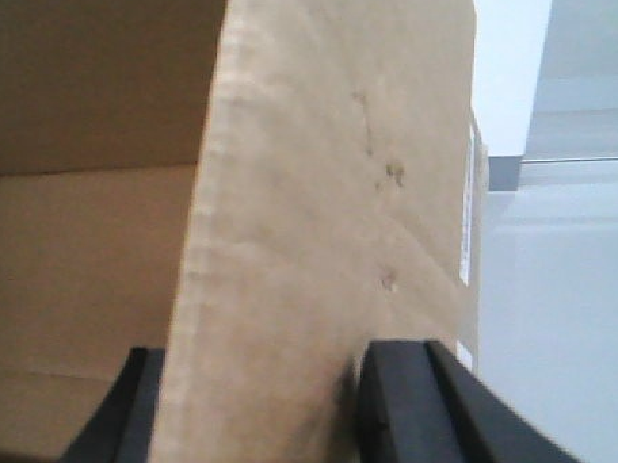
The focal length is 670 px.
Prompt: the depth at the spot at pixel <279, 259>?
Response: It's roughly 9.2 cm from the lens.

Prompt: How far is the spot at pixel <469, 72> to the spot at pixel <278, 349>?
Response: It's about 17.8 cm.

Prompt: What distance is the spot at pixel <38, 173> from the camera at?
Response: About 39.4 cm.

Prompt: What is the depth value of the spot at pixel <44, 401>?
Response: It's about 35.8 cm away.

